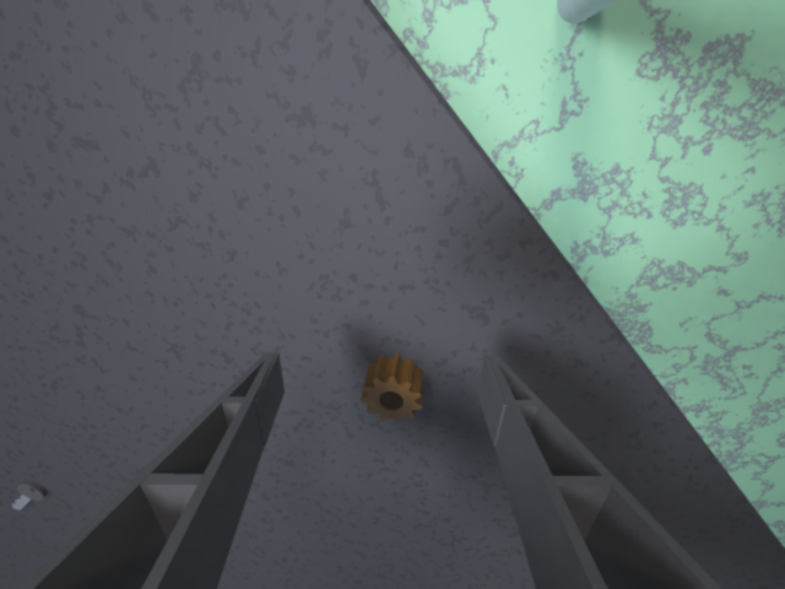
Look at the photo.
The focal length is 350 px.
1. which direction should the robot hand go, and how much, to face the gear located at (393, 381) straight on
Use millimetres.
right: 4; down: 29
2. How far left/right, up/down and in/out from the fingertips is the key located at (28, 493)? Use millimetres.
left: 280; down: 188; forward: 82
3. Would you say the spot at pixel (676, 439) is less than 280mm from the gripper's fingertips?
yep
4. How big is the sideways gap from the hand to the spot at pixel (86, 199), and which way? Use millimetres.
left: 130
5. Is the gear located at (393, 381) still farther away than 70mm along the line the tool tip is pointing?
nope
